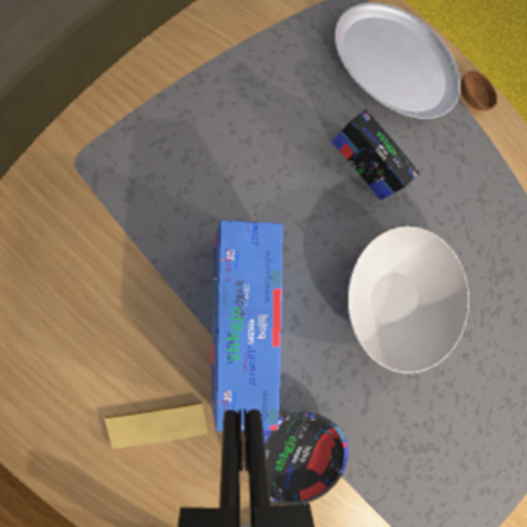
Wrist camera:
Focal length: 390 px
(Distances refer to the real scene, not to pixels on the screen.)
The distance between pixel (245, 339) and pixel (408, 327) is 0.19 m.
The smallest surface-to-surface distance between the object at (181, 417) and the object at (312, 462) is 0.04 m.
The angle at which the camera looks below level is 78 deg.
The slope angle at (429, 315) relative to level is 32 deg.
